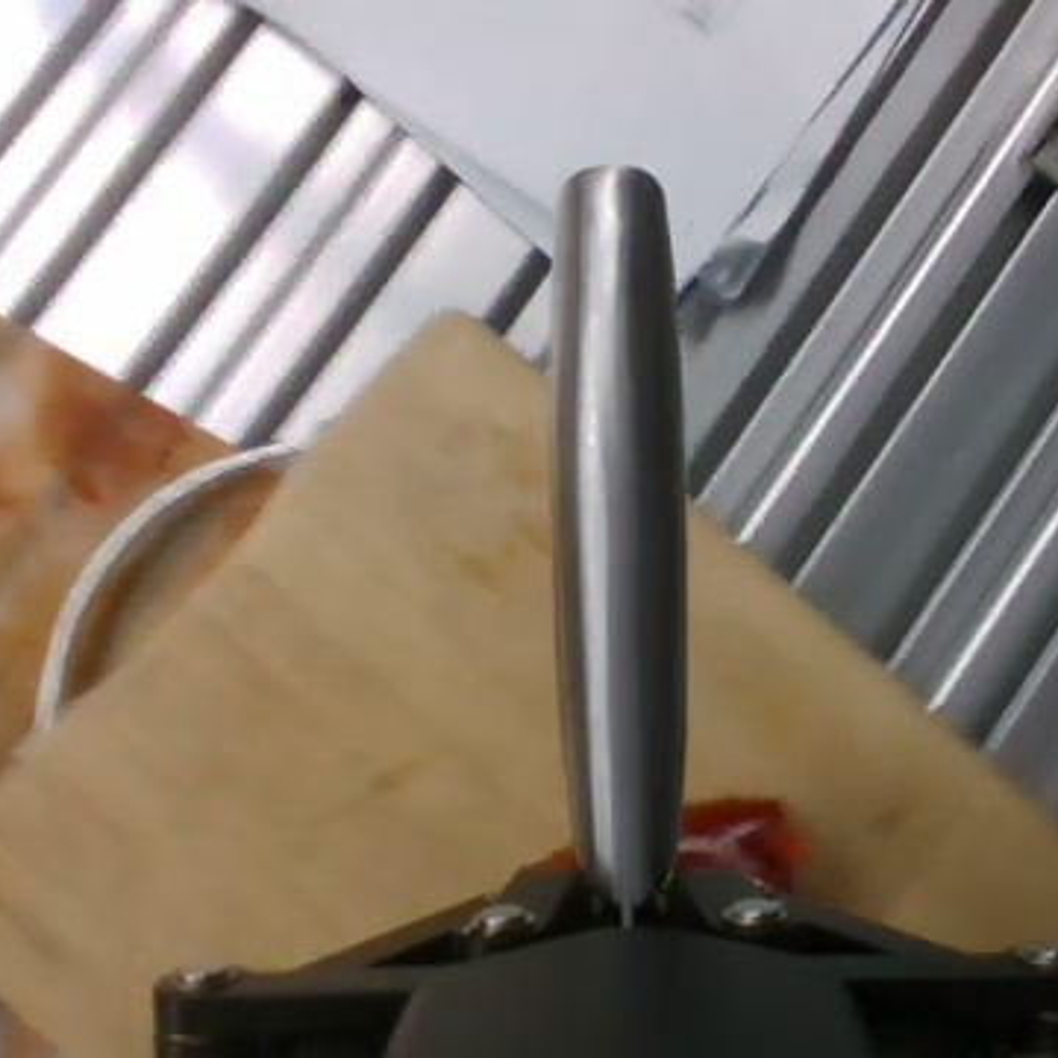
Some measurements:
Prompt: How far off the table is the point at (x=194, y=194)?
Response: 0.0 cm

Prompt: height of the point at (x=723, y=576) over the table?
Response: 1.6 cm

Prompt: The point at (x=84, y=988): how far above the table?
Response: 1.7 cm

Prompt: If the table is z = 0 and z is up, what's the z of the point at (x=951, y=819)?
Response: 1.6 cm

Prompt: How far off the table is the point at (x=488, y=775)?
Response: 1.7 cm

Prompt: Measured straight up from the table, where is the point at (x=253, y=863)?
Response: 1.7 cm

